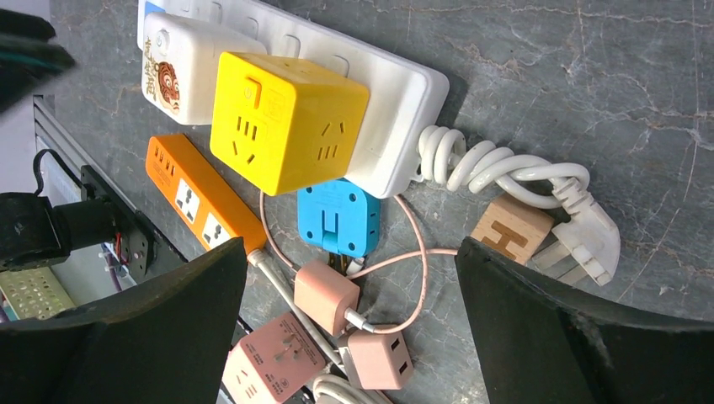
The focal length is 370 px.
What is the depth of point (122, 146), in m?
0.471
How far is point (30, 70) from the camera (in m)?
0.193
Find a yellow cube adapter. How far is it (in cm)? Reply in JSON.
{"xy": [289, 107], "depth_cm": 16.8}
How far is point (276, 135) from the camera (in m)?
0.176
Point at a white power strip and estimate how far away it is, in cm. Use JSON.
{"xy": [407, 86], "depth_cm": 19.4}
